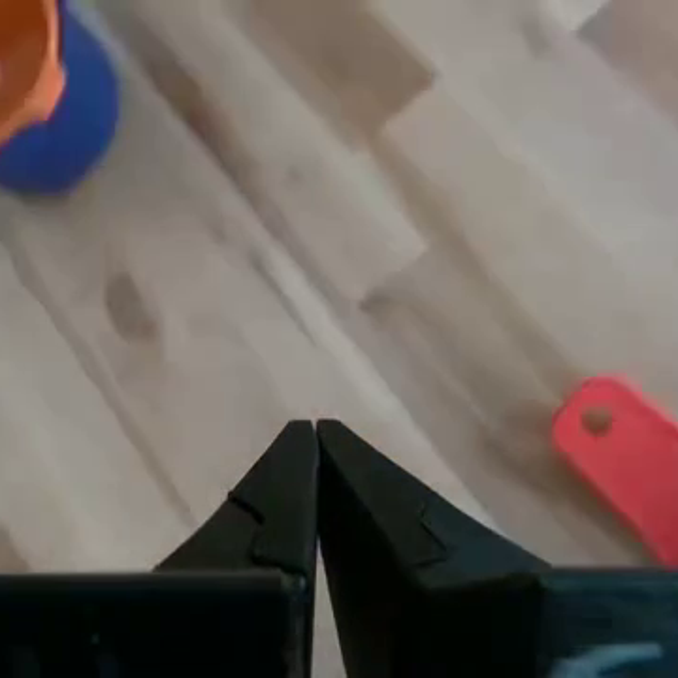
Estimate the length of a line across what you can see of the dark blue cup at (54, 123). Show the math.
True size ~ 7.3 cm
Opposite edges: (15, 191), (104, 40)
Size in the image = sqrt((104 - 15)**2 + (191 - 40)**2) = 175 px
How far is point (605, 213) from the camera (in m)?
0.210
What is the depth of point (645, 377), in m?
0.201
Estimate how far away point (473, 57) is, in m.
0.230
